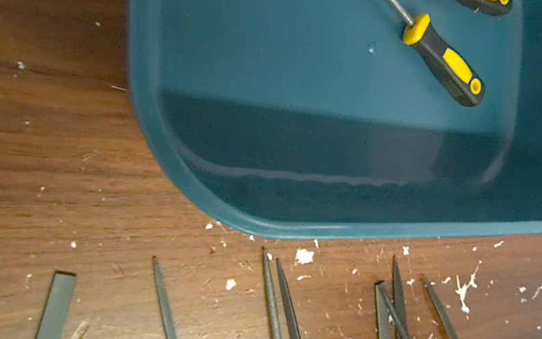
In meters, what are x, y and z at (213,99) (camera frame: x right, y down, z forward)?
(-0.023, -0.029, 0.211)

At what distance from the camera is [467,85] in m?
0.255

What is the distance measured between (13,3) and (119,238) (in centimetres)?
8.9

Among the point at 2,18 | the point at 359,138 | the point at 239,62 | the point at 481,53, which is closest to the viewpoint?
the point at 2,18

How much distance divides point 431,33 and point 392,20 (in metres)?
0.023

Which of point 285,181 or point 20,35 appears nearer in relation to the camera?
point 20,35

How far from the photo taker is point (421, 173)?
0.259m

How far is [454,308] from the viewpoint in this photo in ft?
0.926

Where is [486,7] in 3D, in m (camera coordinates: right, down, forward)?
(0.132, -0.091, 0.261)

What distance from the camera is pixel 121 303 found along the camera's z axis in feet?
0.666

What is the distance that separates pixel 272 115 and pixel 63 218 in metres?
0.094

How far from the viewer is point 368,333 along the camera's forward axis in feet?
0.839

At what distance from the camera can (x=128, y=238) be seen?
7.97 inches

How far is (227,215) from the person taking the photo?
14.8 centimetres

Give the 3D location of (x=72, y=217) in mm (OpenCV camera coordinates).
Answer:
(-74, 18, 194)

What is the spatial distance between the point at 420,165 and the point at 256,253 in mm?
108

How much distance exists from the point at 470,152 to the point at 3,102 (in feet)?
0.788

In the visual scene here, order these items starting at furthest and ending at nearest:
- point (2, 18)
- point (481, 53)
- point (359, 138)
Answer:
point (481, 53) → point (359, 138) → point (2, 18)

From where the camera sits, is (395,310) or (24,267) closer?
(24,267)

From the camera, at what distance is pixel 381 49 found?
244mm

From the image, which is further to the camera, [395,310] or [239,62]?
[395,310]

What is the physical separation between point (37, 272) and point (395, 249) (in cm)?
17.4

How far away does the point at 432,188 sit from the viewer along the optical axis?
25.9 cm
